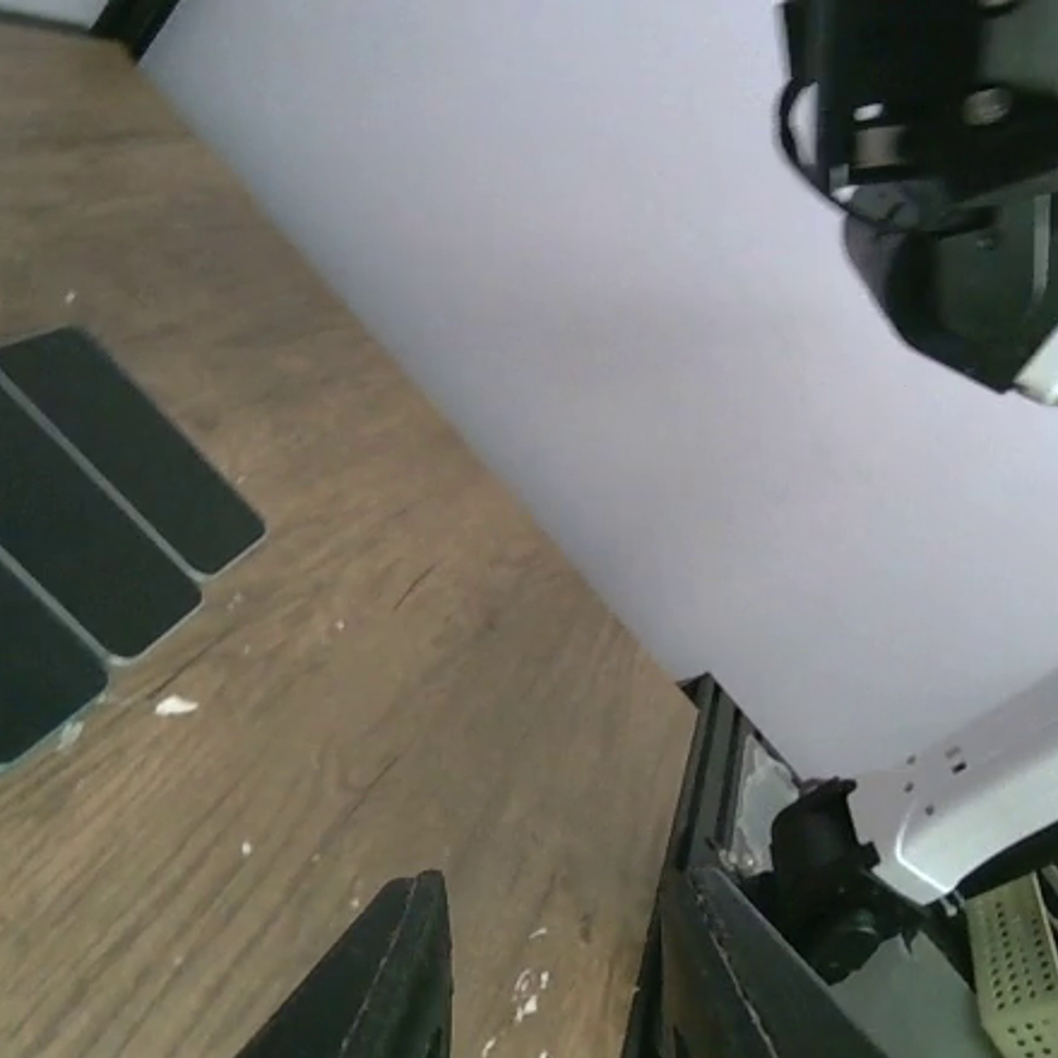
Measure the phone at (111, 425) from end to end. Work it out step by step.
Real size: about 14.4 cm
Edges: (28, 340), (239, 554)
Size in pixels = sqrt((239 - 28)^2 + (554 - 340)^2) = 301 px
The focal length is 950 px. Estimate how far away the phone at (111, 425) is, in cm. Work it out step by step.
Distance = focal length * real size / size in pixels = 950 * 14.4 / 301 = 45.4 cm
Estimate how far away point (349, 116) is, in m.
0.75
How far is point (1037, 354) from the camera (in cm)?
31.5
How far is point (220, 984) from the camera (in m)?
0.35
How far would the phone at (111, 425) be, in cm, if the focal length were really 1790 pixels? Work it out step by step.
Distance = focal length * real size / size in pixels = 1790 * 14.4 / 301 = 85.6 cm
